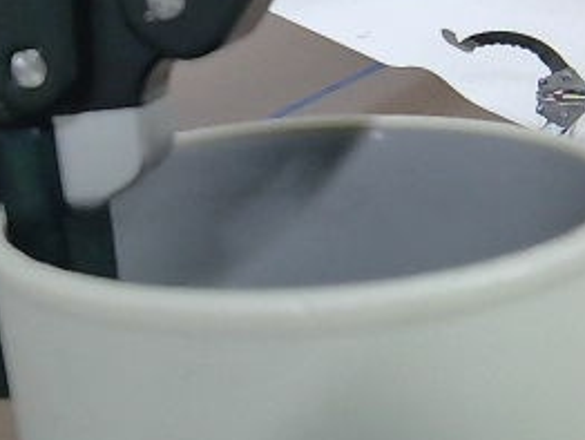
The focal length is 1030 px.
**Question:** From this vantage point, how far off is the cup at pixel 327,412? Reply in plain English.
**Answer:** That's 10.9 centimeters.

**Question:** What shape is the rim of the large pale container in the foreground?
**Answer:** The rim is round, looking like an oval from this angle.

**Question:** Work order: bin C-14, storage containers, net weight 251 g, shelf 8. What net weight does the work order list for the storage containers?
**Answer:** 251 g

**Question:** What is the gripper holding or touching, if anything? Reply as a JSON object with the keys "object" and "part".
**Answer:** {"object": "pale cup-like container", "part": "rim or side wall"}

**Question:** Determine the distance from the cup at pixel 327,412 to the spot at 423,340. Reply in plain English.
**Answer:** 1.3 centimeters or so.

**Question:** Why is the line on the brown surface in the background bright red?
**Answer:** The line on the brown surface is actually blue, not red.

